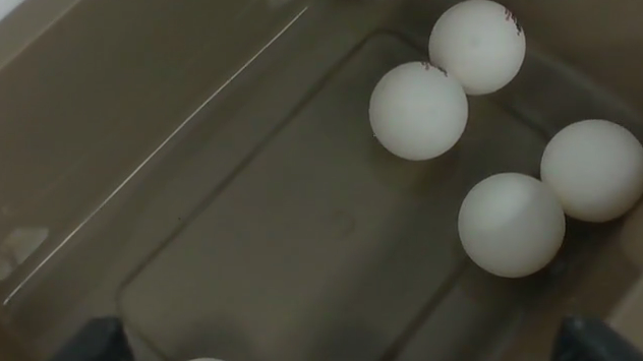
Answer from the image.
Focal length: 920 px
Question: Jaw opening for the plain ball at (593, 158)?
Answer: The plain ball at (593, 158) measures 1.5 inches across.

